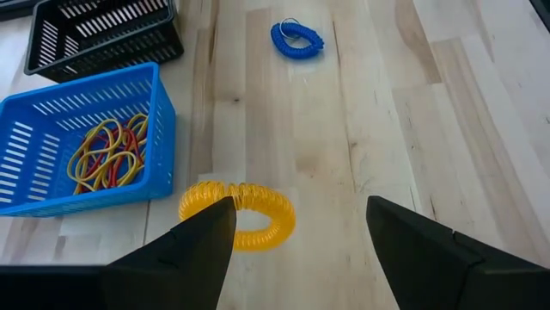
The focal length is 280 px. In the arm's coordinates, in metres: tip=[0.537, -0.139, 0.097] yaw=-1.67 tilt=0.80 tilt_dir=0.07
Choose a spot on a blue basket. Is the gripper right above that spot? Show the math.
Blue basket: pixel (51, 129)
Where the gripper would land: (317, 244)
Offset right in the image ≈ -0.254 m
Offset up in the image ≈ 0.113 m
Image right, in the arm's axes = (cos(yaw), sin(yaw)) = (cos(-1.67), sin(-1.67)) = (-0.099, -0.995)
Image up, in the arm's axes = (-sin(yaw), cos(yaw)) = (0.995, -0.099)
Move = offset right × image right + offset up × image up = -0.254 × (-0.099, -0.995) + 0.113 × (0.995, -0.099) = (0.138, 0.242) m
New position = tip + move = (0.537, -0.139) + (0.138, 0.242) = (0.675, 0.103) m
Length of the move = √(0.138² + 0.242²) = 0.279 m
Lined up (within 0.02 m)? 0.279 ≥ 0.02, so no
